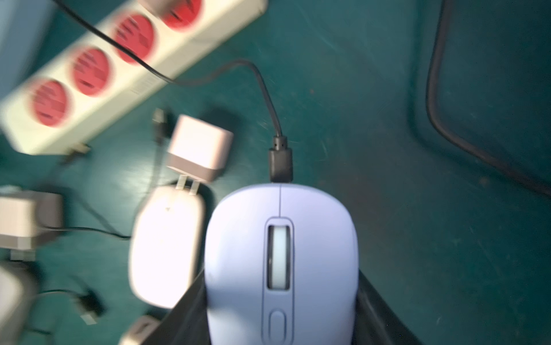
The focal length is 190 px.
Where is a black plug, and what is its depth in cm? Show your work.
Position in the image: (276, 161)
Edge pixels: (268, 160), (292, 158)
Span in the image = √((292 − 268)² + (160 − 158)²) = 24 px
Actual span ≈ 1.1 cm
Depth = focal length × actual span ÷ span in the image = 190 × 1.1 ÷ 24 = 8.7 cm
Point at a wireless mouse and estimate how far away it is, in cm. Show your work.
Position in the image: (282, 241)
Edge pixels: (204, 264), (358, 264)
Span in the image = 358 − 204 = 154 px
Actual span ≈ 6.0 cm
Depth = focal length × actual span ÷ span in the image = 190 × 6.0 ÷ 154 = 7.4 cm
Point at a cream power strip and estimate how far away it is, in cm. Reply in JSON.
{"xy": [90, 84], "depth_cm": 16.3}
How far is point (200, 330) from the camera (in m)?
0.07
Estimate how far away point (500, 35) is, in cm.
16.4
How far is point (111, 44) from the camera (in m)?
0.16
